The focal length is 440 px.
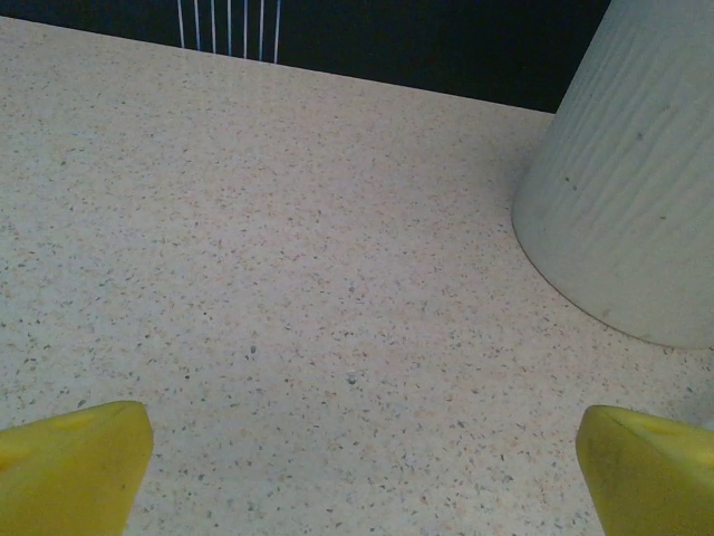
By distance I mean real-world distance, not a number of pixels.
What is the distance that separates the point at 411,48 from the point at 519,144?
0.177 m

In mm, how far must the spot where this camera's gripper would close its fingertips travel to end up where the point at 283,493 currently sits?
156

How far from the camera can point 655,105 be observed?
0.828ft

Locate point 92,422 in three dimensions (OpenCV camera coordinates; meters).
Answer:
(-0.049, 0.028, 0.079)

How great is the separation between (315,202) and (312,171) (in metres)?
0.044

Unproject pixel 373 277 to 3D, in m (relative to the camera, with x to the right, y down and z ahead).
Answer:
(0.012, 0.008, 0.331)

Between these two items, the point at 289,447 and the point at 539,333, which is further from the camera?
the point at 539,333

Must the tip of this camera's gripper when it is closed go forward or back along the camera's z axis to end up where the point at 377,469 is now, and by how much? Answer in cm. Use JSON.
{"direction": "forward", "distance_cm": 14.4}

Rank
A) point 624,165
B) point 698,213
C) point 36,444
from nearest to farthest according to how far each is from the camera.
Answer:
point 36,444 → point 698,213 → point 624,165

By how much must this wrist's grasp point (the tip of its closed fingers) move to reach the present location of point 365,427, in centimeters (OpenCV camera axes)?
(0.4, 5.8, 15.9)

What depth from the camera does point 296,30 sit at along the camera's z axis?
511 millimetres

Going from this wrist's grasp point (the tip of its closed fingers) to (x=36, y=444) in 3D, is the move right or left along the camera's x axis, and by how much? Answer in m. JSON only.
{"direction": "left", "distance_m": 0.054}

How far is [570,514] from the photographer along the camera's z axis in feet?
0.790

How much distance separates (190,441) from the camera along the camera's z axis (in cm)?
22.8

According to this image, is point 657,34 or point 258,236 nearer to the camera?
point 657,34

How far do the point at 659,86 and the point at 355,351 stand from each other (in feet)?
0.788

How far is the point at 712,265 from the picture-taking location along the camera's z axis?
27.3 cm

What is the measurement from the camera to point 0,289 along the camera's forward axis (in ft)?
0.871

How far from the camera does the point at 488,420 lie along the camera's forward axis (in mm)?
270

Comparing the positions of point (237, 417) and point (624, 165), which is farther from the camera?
point (624, 165)

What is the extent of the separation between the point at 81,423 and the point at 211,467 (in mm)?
163

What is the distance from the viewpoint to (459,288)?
0.340m

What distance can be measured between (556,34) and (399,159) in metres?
0.274

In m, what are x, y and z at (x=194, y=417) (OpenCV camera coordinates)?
(-0.089, 0.082, 0.238)

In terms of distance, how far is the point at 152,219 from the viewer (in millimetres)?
328

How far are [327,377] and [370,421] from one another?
37mm

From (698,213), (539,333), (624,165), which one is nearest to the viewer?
(698,213)
